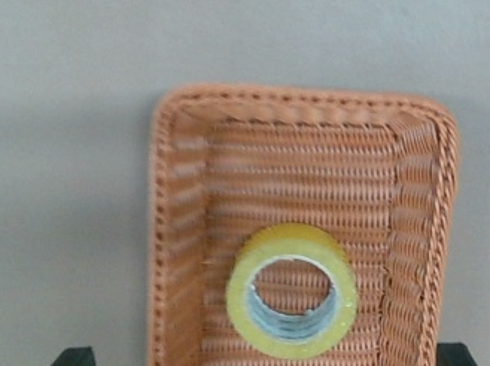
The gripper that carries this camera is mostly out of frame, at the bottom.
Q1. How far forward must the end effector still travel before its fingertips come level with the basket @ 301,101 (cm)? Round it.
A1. 31cm

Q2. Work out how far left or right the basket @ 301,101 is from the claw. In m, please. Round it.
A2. right: 0.01m

